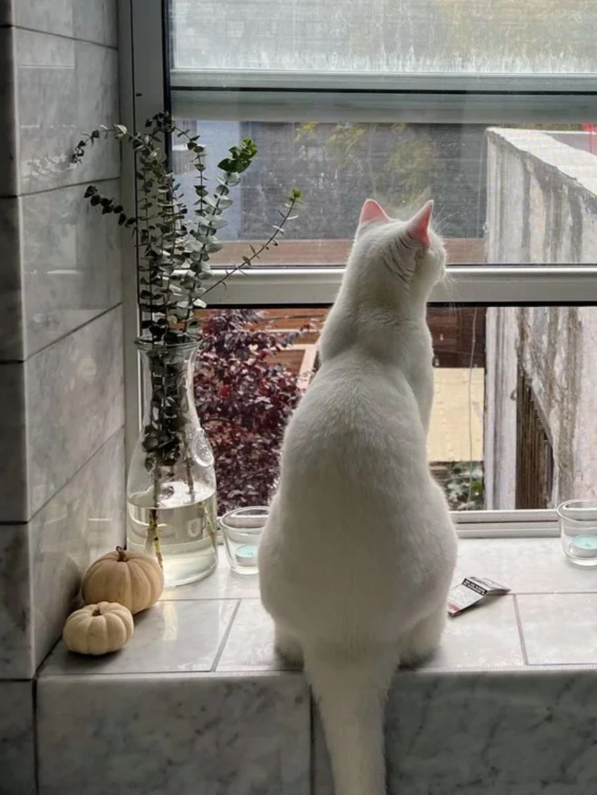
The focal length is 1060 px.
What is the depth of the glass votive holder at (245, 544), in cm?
168.3
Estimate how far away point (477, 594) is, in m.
1.611
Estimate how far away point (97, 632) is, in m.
1.410
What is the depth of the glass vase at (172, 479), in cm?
161.2
